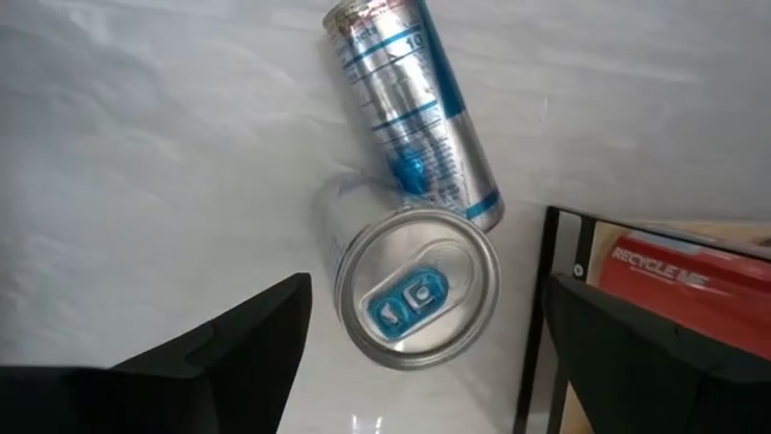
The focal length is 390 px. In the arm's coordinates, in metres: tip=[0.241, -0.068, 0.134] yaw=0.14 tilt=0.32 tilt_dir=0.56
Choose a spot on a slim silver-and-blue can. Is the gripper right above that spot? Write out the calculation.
Slim silver-and-blue can: pixel (415, 287)
Going straight down, the gripper lands at: (408, 272)
Error right in the picture ≈ 0.002 m
Error up in the picture ≈ -0.005 m
Picture right, in the arm's axes = (cos(yaw), sin(yaw)) = (cos(0.14), sin(0.14)) = (0.990, 0.140)
Picture up, in the arm's axes = (-sin(yaw), cos(yaw)) = (-0.140, 0.990)
Move = error right * picture right + error up * picture up = 0.002 * (0.990, 0.140) + (-0.005) * (-0.140, 0.990) = (0.003, -0.005) m
Target = tip + move = (0.241, -0.068) + (0.003, -0.005) = (0.244, -0.073) m
Distance to move = sqrt(0.003^2 + (-0.005)^2) = 0.006 m
Lined up (within 0.02 m)? 0.006 < 0.02, so yes
